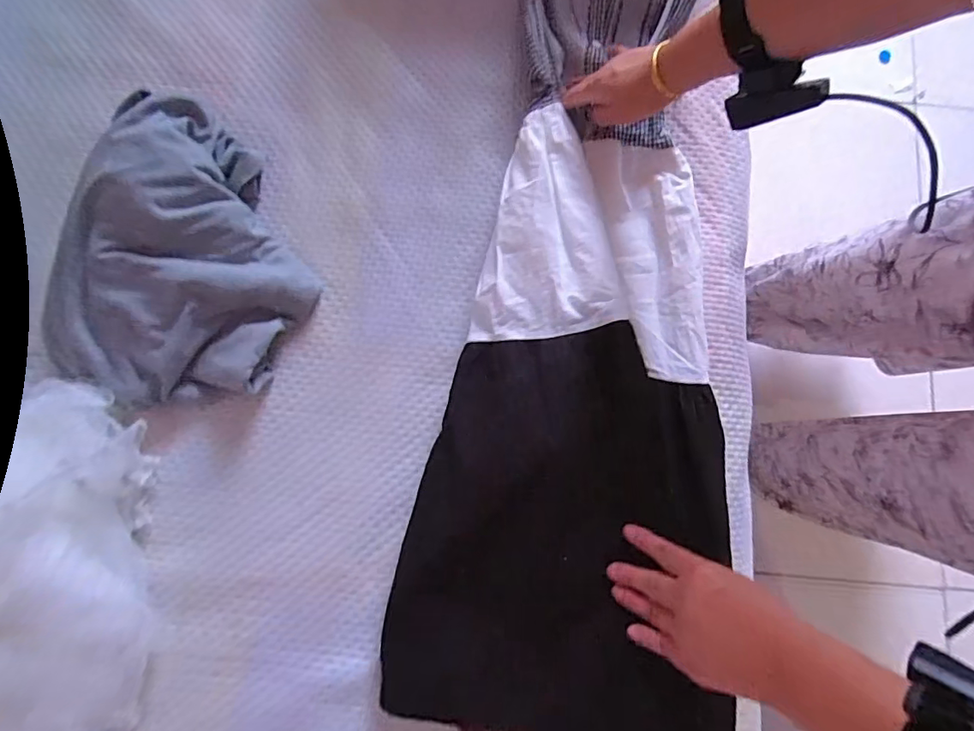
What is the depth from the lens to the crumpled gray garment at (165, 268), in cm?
54.5
